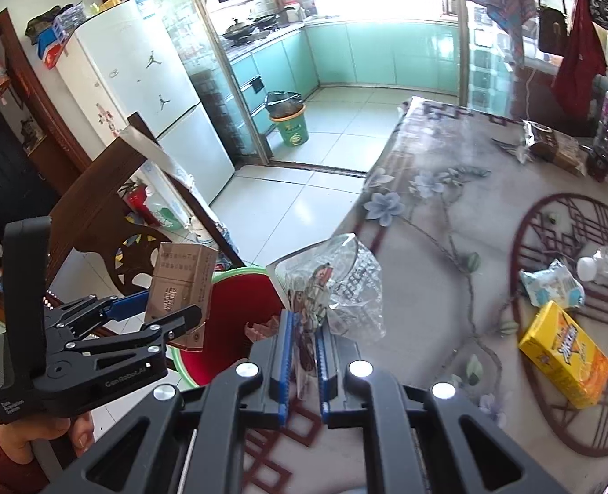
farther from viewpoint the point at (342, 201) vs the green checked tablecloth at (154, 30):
can't see any green checked tablecloth
camera proximity the point at (440, 350) vs the point at (314, 53):
the point at (440, 350)
the point at (248, 372) distance from the point at (524, 278):
0.33 m
range the point at (193, 90) to the flowered tablecloth at (437, 219):
1.60 m
bin position in the image:
(236, 316)
